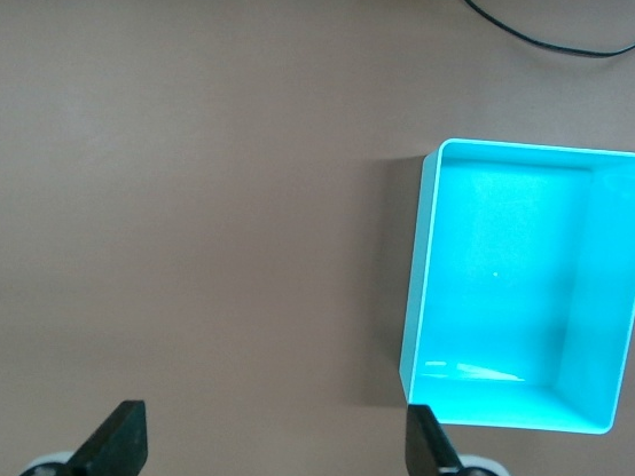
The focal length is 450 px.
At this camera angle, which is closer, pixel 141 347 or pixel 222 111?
pixel 222 111

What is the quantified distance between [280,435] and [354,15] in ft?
1.823

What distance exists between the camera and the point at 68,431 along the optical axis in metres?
0.599

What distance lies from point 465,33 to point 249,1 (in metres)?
0.263

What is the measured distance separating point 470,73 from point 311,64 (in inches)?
7.69

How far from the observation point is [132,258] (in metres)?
0.569

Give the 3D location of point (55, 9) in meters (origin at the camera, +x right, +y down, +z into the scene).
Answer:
(-0.313, -0.273, 0.528)

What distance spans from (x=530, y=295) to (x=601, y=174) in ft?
0.578

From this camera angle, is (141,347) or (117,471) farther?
(141,347)

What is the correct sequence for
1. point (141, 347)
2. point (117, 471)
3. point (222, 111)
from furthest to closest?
point (141, 347) → point (222, 111) → point (117, 471)

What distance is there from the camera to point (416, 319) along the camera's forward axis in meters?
0.505

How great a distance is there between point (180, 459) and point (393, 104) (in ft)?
1.836

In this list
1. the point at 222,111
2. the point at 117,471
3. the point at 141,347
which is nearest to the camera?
the point at 117,471

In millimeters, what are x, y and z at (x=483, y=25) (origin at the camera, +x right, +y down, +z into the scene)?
(200, -257, 544)

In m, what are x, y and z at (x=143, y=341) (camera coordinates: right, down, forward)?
(-0.233, 0.139, 0.585)

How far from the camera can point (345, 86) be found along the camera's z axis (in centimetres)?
54.9

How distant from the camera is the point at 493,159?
0.545 meters

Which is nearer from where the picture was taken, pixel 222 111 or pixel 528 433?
pixel 222 111

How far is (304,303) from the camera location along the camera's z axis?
22.98 inches

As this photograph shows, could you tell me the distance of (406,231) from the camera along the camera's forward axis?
57.5 centimetres

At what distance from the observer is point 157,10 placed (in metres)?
0.531

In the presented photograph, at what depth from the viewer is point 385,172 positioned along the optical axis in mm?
564

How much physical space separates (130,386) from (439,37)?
1.981 feet
